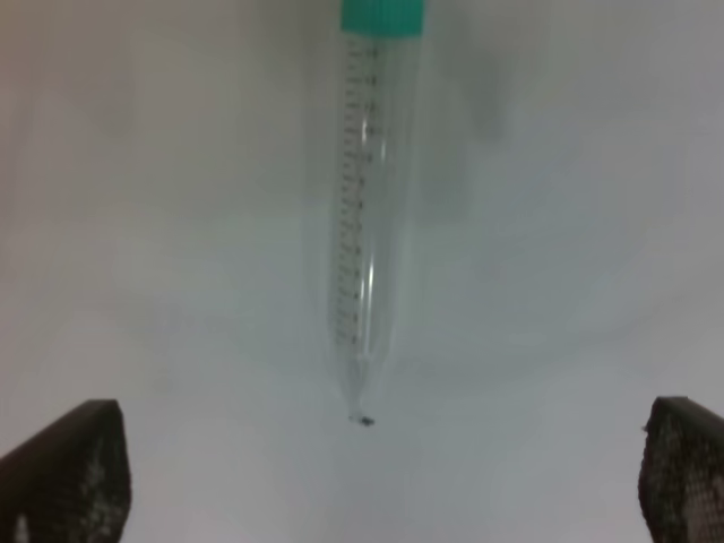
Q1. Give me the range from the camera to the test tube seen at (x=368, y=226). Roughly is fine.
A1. 0.20 m.

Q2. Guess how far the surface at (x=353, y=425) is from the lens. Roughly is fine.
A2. 0.22 m.

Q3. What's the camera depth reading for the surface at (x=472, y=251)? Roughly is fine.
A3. 0.20 m.

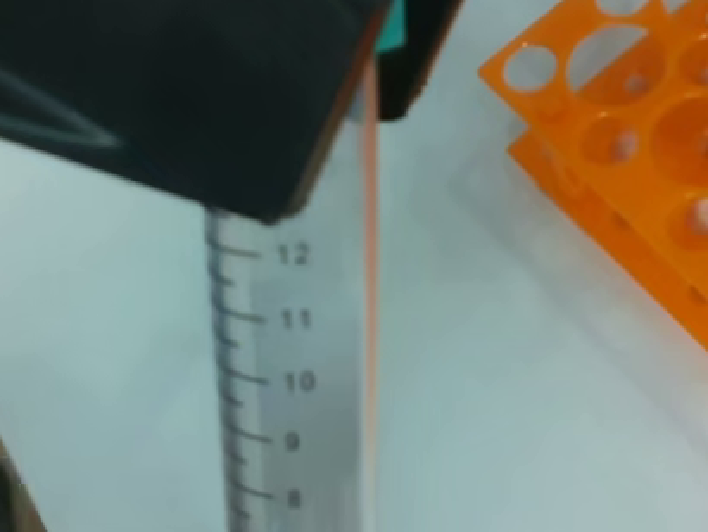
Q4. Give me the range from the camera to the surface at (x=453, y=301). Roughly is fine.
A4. 0.36 m.

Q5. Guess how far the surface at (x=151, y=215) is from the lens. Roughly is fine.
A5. 0.41 m.

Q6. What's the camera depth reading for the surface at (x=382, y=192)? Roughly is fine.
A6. 0.38 m.

